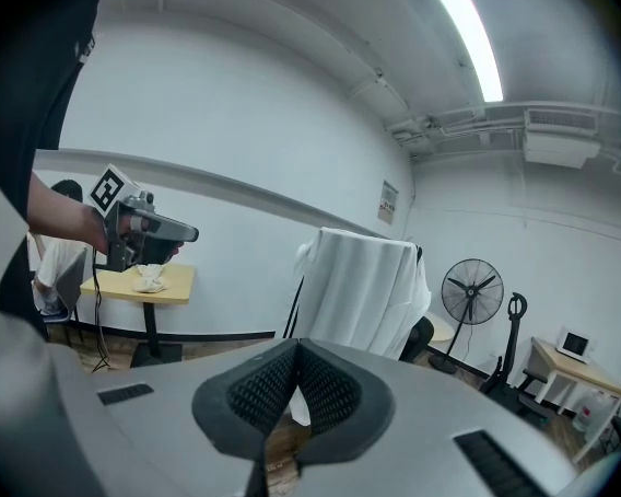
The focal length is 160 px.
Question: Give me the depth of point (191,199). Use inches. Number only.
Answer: 43

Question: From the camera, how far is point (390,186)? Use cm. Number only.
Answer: 225

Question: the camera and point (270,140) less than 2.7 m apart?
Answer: Yes

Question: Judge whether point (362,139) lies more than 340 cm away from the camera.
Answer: No

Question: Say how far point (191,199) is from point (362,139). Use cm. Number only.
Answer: 196

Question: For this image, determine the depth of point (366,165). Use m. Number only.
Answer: 1.91

